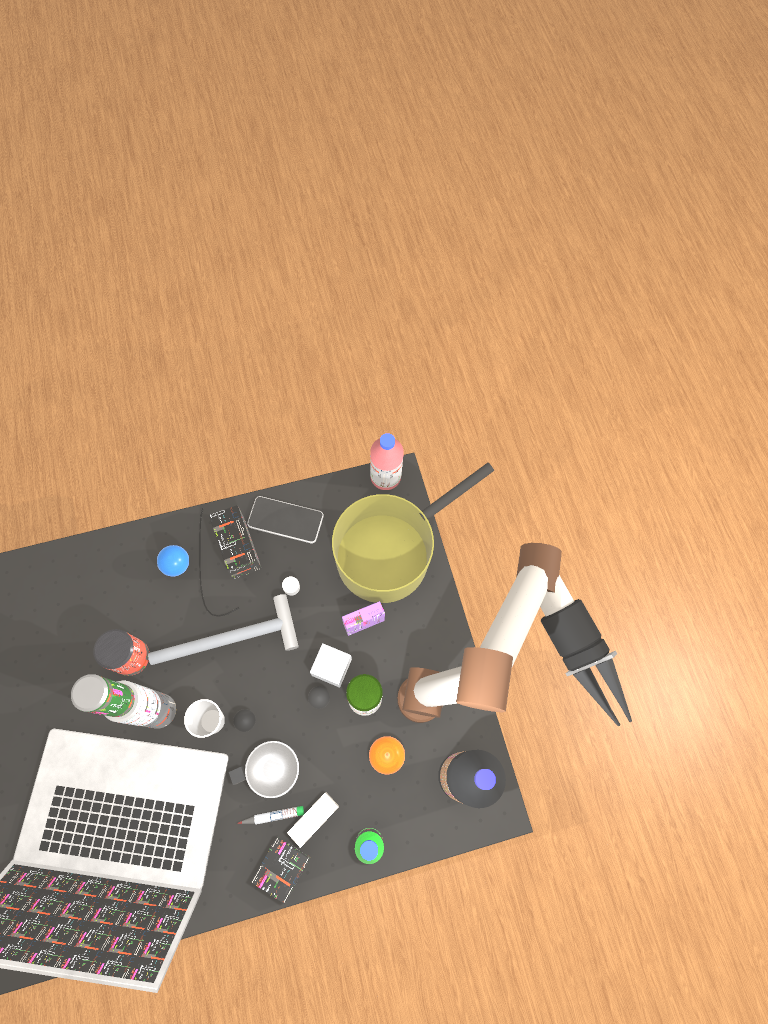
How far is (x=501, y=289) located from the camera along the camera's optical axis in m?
2.724

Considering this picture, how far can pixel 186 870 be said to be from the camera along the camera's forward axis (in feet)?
4.216

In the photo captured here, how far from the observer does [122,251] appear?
108.53 inches

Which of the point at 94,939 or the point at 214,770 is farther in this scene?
the point at 214,770

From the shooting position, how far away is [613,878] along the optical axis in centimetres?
204.5

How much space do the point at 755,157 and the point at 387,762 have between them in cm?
298.4

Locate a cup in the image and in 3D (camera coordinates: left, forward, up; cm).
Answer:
(203, 718), at (35.1, 138.2, -40.1)

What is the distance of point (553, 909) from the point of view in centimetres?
201.6

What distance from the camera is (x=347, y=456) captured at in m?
2.479

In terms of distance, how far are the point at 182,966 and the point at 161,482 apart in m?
1.449

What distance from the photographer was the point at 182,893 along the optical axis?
1259mm

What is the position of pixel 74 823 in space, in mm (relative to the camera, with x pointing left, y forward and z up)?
(569, 1307, -573)

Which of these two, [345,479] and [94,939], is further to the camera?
[345,479]

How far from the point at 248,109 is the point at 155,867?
292.1cm

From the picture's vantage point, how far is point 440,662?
1429 millimetres

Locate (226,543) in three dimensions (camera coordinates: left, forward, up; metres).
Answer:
(0.317, 1.430, -0.063)

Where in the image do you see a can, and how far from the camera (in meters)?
[121, 652], 1.318 meters

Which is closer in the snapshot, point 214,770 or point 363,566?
point 214,770

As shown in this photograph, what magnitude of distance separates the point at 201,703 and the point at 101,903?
0.360m
